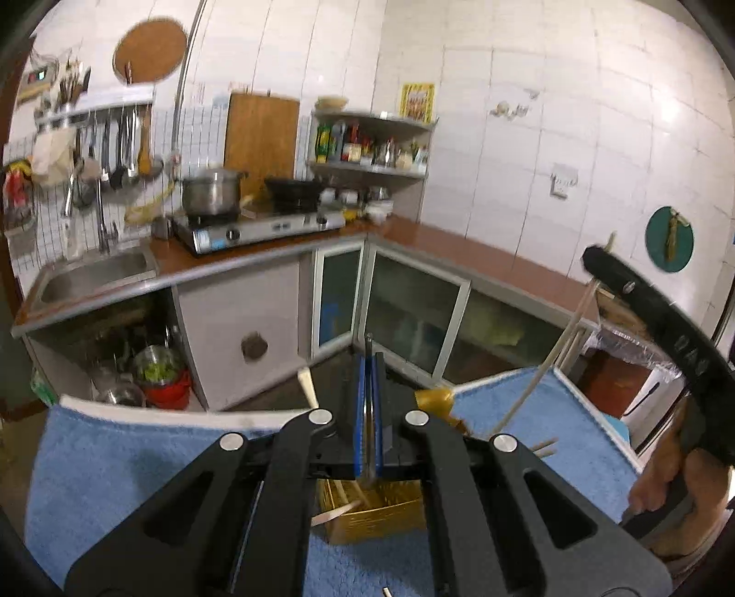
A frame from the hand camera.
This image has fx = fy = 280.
Of the surface at (380, 238) and the surface at (256, 313), which sits deeper in the scene?
=> Measured from the camera, the farther of the surface at (380, 238) and the surface at (256, 313) is the surface at (380, 238).
Please report the distance between the lens and the surface at (495, 223). Use cm. Roughly is fine.
=> The surface at (495, 223) is at a depth of 149 centimetres.
Depth estimate for the surface at (352, 183), please. Use cm. Roughly is fine.
=> The scene depth at the surface at (352, 183) is 182 centimetres.
Does the camera see the surface at (462, 239) at a greater distance than the surface at (248, 146)?
=> Yes.
Could you work out the distance between the surface at (256, 313) and the surface at (495, 223)? Use cm. Roughly is fine.
=> The distance of the surface at (256, 313) from the surface at (495, 223) is about 135 centimetres.
